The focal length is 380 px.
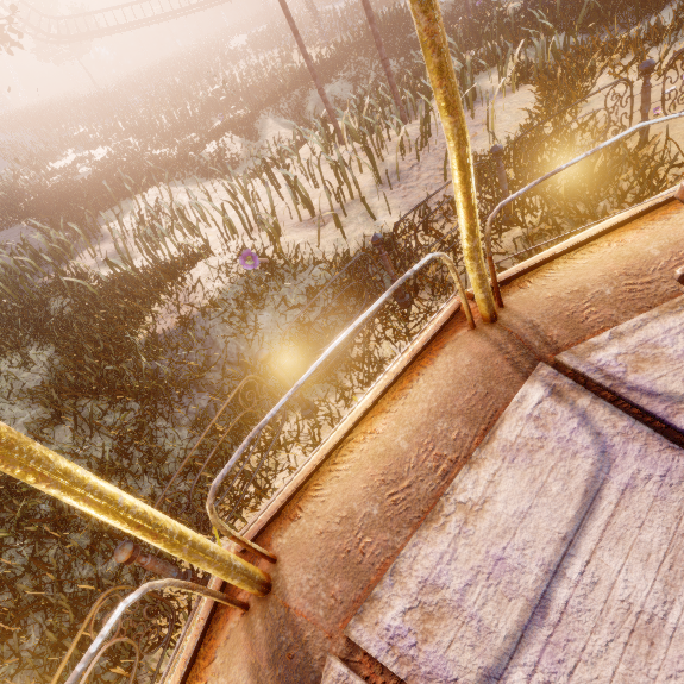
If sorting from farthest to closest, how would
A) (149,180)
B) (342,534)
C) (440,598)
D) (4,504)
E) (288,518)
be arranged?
(149,180)
(4,504)
(288,518)
(342,534)
(440,598)

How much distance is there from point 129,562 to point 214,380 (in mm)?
3125

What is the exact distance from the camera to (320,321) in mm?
6118

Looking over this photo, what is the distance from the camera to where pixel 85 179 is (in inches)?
713

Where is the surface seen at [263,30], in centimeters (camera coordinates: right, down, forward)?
(-787, -3121, 3757)

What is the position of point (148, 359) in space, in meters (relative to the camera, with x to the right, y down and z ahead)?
(-3.00, 0.27, 5.86)

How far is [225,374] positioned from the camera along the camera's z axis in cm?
588

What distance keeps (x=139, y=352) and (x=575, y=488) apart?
6104 mm

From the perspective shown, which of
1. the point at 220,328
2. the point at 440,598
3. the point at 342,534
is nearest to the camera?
the point at 440,598

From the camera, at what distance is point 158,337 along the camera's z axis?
6443 millimetres

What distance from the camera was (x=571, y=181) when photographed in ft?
16.4

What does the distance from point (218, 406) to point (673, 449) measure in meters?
4.90

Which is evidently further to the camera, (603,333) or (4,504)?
(4,504)

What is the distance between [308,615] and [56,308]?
32.5ft

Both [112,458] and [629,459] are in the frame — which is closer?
[629,459]

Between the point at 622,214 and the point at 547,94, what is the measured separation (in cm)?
757

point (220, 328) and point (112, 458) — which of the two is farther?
point (220, 328)

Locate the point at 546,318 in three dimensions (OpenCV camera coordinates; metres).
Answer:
(1.18, -0.14, 2.20)

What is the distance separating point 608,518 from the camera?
1.51 m

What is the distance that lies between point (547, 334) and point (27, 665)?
5451 mm

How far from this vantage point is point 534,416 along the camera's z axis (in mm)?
1886

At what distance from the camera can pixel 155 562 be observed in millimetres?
3098

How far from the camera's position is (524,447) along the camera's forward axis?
5.95ft
